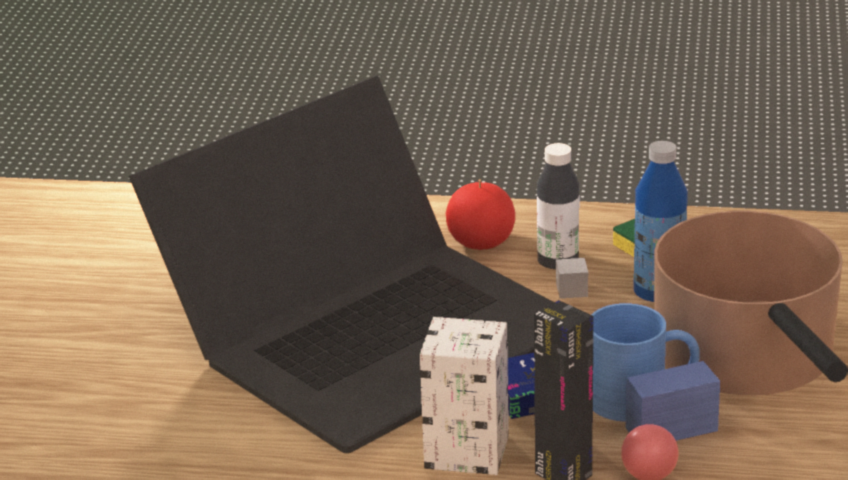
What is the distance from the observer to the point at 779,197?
4.030 metres

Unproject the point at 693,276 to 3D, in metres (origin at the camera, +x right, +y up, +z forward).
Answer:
(0.303, -0.041, 2.389)

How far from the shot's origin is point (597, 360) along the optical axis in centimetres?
220.0

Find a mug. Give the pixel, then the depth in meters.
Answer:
[628,352], 2.176 meters

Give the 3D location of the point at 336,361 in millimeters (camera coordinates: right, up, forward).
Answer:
(-95, -132, 2313)

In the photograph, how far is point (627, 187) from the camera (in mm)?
4084

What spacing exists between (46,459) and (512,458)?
48.0cm

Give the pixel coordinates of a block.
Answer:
(675, 400)

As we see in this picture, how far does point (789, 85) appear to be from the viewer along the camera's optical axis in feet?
14.600

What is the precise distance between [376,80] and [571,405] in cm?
59.8

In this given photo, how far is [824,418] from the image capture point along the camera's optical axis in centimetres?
221.2

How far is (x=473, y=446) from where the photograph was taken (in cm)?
213.1

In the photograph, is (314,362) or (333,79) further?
(333,79)

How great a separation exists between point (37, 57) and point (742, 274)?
263.0 cm

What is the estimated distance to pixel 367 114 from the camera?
2.494 m

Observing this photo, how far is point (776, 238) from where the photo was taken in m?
2.368

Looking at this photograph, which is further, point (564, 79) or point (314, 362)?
point (564, 79)

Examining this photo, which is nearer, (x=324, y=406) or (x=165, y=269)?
(x=324, y=406)

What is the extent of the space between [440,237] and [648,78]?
205.5 cm
